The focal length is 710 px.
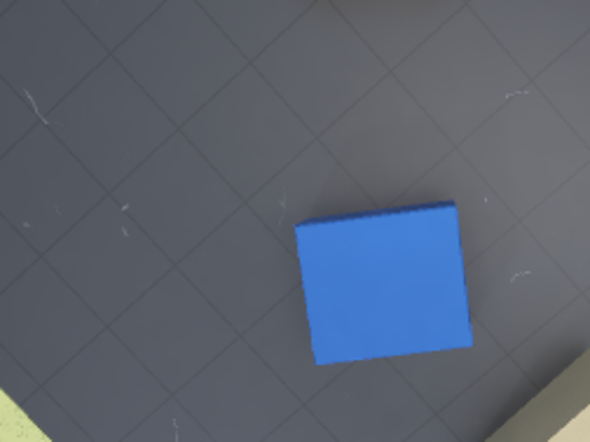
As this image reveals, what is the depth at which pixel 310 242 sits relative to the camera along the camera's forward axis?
0.870 feet

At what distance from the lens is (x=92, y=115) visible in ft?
1.01

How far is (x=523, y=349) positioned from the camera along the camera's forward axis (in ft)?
0.93

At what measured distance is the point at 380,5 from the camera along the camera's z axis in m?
0.28

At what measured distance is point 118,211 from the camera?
1.014 feet

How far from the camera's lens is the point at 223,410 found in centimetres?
31.0

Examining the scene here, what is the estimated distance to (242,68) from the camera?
29.4 centimetres

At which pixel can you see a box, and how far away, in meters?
(385, 281), 0.261 meters

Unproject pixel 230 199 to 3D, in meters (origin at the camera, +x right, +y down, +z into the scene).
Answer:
(-0.025, -0.009, 0.300)

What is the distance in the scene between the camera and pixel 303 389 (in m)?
0.30
